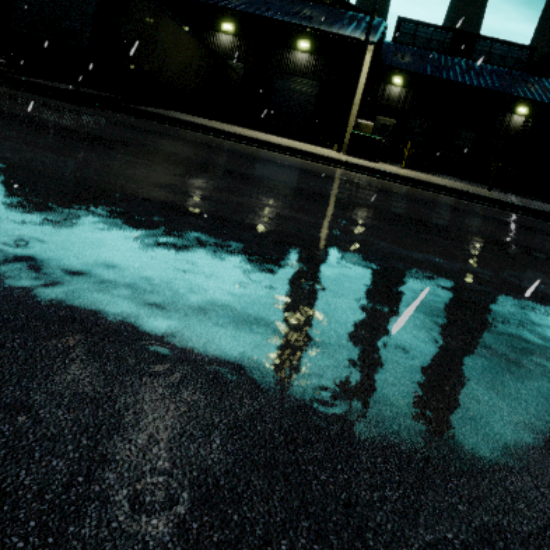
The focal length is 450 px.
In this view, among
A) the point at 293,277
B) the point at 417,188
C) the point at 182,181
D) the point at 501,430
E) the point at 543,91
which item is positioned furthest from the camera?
the point at 543,91

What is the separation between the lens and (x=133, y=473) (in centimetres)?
156

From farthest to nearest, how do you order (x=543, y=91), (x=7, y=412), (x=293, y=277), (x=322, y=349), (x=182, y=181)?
1. (x=543, y=91)
2. (x=182, y=181)
3. (x=293, y=277)
4. (x=322, y=349)
5. (x=7, y=412)

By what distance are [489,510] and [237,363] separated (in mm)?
1213

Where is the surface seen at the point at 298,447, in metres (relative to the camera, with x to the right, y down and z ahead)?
(0.10, 0.65, 1.81)

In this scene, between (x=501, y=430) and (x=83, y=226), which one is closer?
(x=501, y=430)

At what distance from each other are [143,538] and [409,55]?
3270 cm

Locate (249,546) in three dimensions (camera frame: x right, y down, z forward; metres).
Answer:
(-0.06, 0.77, 1.39)

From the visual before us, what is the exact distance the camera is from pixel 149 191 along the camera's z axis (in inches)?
210

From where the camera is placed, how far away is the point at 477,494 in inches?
68.9

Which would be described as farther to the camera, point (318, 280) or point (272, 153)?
point (272, 153)

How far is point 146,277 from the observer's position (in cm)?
300

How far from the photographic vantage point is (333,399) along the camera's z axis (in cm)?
215

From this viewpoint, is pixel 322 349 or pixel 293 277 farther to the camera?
pixel 293 277

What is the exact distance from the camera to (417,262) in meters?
4.92

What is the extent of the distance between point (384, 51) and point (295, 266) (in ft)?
97.1

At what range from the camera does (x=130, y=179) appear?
5692 mm

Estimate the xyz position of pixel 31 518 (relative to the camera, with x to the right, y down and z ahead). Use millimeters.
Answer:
(-648, 646, 1361)

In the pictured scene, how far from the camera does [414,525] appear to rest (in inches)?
61.6

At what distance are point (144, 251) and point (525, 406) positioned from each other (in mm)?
2703

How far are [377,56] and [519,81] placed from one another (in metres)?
10.2

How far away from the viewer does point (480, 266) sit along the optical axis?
17.7 ft

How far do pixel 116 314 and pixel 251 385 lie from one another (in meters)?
0.86
